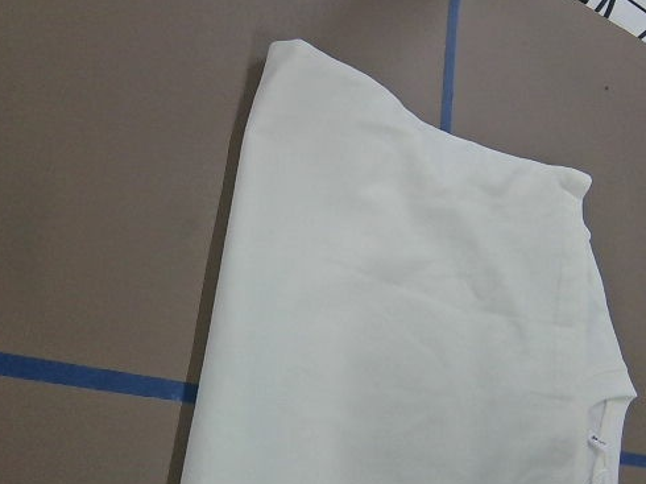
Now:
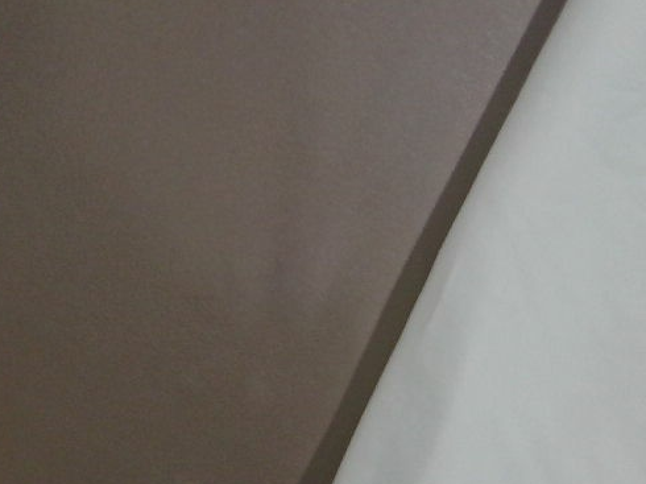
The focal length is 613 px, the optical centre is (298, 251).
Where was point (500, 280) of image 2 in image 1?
out of view
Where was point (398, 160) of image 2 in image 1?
out of view
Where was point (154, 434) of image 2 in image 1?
out of view
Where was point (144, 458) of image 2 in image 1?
out of view
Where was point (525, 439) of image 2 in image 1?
out of view
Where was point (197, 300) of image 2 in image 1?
out of view
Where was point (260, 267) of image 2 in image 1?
out of view
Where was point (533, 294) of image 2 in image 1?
out of view
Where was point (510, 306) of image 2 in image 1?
out of view
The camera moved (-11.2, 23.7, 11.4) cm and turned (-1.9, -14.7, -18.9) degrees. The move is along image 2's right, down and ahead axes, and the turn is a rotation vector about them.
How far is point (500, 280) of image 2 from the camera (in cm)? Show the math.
Same point in image 1: out of view, so can't triangulate
Depth ≈ 18.0 cm
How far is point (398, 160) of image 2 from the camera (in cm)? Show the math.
Same point in image 1: out of view, so can't triangulate
Depth ≈ 17.3 cm
